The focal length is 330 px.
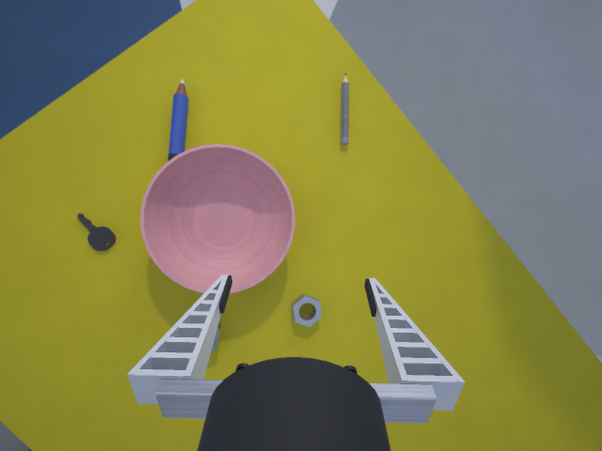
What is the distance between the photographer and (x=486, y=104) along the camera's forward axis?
626 mm

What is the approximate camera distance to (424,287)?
43.1cm

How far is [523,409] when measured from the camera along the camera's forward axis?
0.45 m

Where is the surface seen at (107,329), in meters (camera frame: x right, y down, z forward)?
(-0.212, 0.114, 0.362)

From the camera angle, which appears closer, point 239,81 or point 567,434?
point 239,81

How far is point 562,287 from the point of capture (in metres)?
0.83

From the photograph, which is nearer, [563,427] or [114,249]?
[114,249]

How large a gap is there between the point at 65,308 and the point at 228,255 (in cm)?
18.0

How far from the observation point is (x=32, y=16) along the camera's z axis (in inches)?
23.21

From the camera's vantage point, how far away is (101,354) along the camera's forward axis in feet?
1.18

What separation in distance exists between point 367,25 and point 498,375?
708 mm

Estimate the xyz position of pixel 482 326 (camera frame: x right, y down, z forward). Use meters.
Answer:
(0.244, 0.136, 0.445)

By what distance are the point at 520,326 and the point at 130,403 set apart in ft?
1.65

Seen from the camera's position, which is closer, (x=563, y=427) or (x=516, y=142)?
(x=563, y=427)

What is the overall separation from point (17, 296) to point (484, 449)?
0.59 metres

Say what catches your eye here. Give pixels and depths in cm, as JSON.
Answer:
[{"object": "bowl", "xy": [217, 217], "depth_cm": 38.2}, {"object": "marker", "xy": [178, 121], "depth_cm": 36.5}, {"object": "key", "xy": [98, 235], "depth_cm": 35.9}, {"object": "pencil", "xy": [344, 112], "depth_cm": 40.8}, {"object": "nut", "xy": [312, 316], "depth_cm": 39.2}]

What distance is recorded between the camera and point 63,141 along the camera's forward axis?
1.178 ft

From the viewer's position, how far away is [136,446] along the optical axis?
0.36 m
